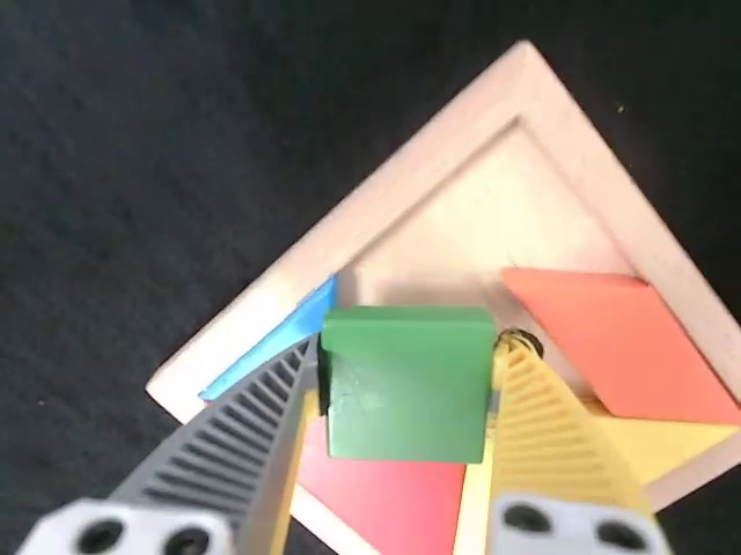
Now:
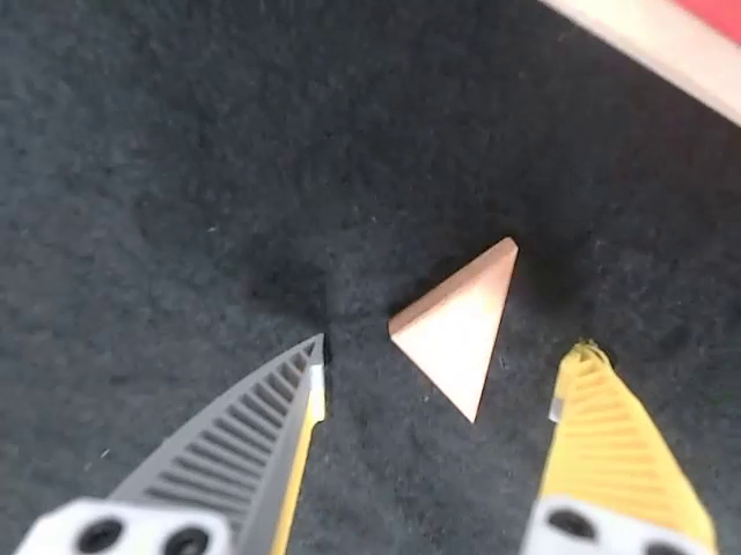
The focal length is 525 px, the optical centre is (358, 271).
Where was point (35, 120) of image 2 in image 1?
out of view
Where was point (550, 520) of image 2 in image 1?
on the gripper
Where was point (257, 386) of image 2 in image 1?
on the gripper
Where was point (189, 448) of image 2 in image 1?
on the gripper
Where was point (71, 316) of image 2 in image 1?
out of view
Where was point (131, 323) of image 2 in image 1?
out of view
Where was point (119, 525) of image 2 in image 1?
on the gripper
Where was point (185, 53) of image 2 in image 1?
out of view
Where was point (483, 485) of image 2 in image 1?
out of view
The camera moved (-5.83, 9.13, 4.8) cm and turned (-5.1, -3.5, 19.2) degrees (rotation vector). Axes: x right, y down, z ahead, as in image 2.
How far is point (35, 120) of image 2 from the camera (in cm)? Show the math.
Same point in image 1: out of view, so can't triangulate
Depth ≈ 10.9 cm
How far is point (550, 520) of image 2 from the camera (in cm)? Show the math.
Same point in image 1: it moves with the camera, so can't triangulate
Depth ≈ 7.3 cm
